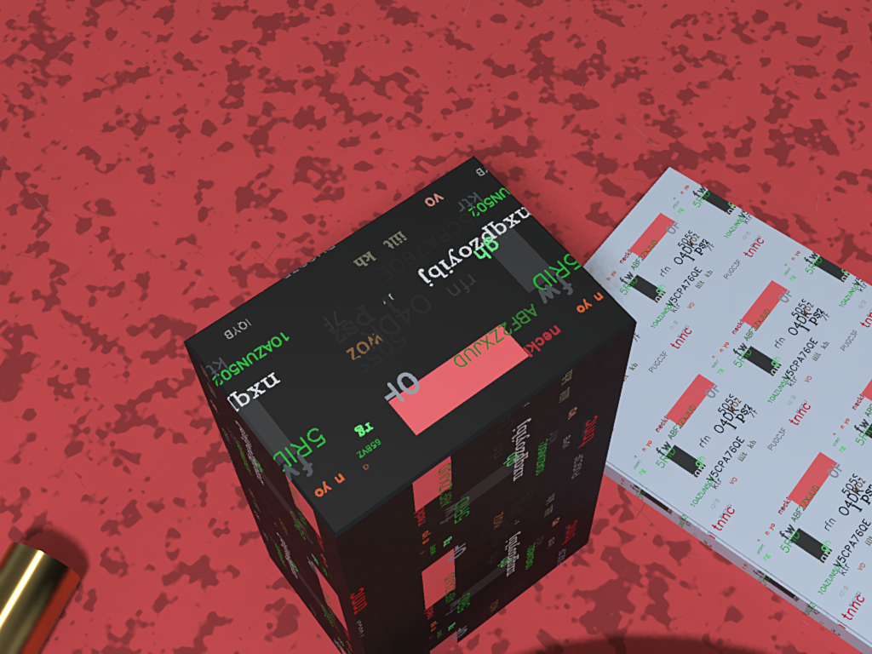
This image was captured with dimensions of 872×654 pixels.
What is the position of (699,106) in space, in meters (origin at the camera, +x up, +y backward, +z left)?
(0.094, -0.559, -0.113)

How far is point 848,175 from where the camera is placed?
540 mm

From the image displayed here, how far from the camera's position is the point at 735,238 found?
20.26 inches

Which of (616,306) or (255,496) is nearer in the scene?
(616,306)

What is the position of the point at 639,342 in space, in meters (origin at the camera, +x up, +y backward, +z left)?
(-0.006, -0.493, -0.076)

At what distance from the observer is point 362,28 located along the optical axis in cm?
58.5

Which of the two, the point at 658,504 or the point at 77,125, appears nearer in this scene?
the point at 658,504

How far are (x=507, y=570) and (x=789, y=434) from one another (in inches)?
4.89

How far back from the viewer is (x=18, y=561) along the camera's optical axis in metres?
0.439

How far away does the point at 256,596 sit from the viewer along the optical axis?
1.503 feet

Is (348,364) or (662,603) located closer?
(348,364)

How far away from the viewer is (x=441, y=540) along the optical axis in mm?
352

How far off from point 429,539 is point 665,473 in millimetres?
148

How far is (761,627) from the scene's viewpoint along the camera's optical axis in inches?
17.66

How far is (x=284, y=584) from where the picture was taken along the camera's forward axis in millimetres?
460

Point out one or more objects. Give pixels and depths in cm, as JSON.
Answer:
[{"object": "box", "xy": [421, 414], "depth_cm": 31.4}]

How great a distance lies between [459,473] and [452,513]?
0.023m
